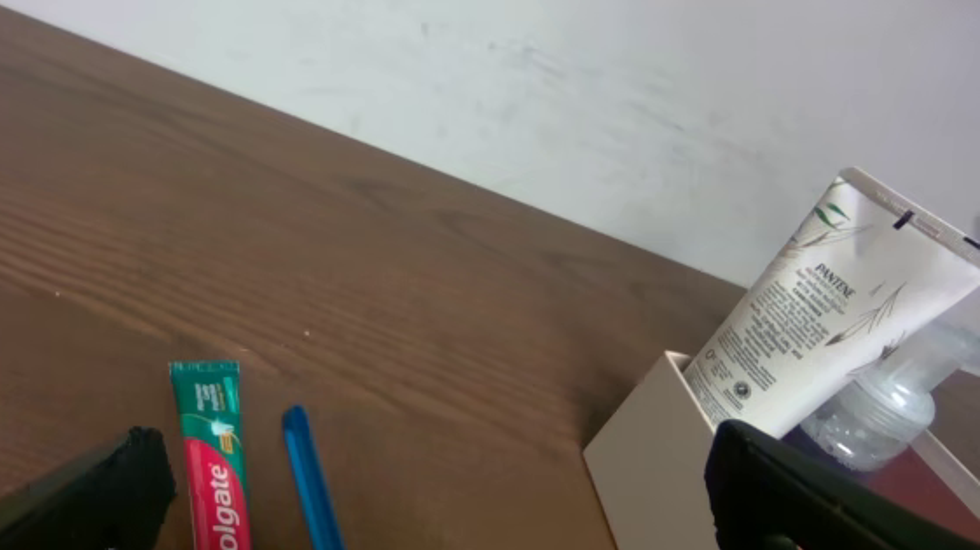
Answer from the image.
[request] Suppose the Colgate toothpaste tube at 205,381 gets bumped rightward in the photo. Does that move it toward the centre?
[reply] yes
[request] Should I advise someone starting from the Colgate toothpaste tube at 205,381 to search to the left in the image for the white Pantene tube at 872,268?
[reply] no
[request] With the camera turning rightward, would whatever is at the centre of the current view leave the shot later or earlier than the white Pantene tube at 872,268?
[reply] earlier
